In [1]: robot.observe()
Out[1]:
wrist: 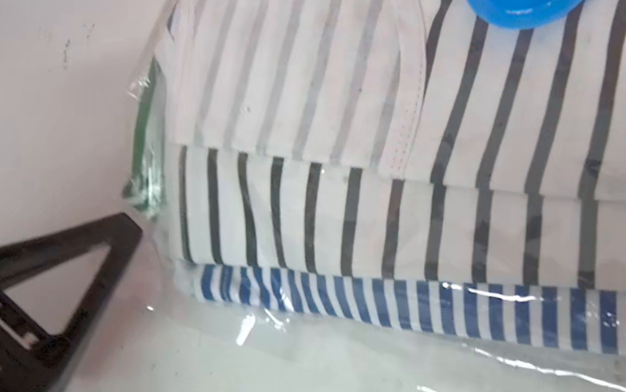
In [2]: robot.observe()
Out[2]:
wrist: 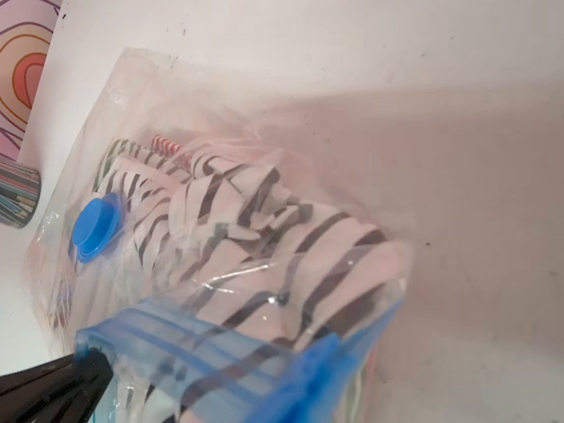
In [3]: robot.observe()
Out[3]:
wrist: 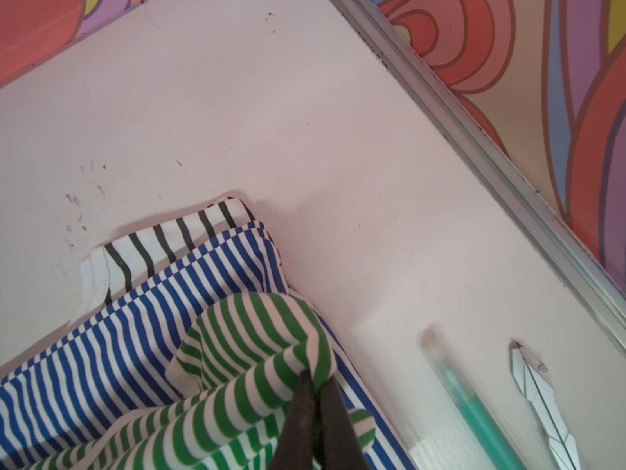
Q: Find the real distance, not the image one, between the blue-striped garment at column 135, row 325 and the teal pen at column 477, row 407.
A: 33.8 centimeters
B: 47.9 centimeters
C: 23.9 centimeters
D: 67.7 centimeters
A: C
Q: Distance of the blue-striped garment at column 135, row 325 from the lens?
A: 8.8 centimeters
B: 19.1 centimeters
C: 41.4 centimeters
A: B
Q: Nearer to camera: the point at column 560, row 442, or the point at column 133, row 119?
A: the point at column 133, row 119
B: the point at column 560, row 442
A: B
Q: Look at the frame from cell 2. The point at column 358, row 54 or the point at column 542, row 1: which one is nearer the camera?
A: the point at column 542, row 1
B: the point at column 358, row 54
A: A
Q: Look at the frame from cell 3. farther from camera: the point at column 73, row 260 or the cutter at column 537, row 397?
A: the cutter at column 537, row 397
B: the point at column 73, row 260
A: B
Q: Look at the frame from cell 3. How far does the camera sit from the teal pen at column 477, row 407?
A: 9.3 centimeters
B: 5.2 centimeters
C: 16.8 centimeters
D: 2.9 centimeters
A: C
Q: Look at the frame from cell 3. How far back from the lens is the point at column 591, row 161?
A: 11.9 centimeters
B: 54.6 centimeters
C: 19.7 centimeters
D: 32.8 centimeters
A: C
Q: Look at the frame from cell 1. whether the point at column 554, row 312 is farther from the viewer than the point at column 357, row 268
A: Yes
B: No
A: B
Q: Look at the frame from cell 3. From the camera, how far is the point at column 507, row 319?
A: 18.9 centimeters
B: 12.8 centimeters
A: A
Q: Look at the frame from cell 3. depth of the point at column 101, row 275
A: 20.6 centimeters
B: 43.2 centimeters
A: A
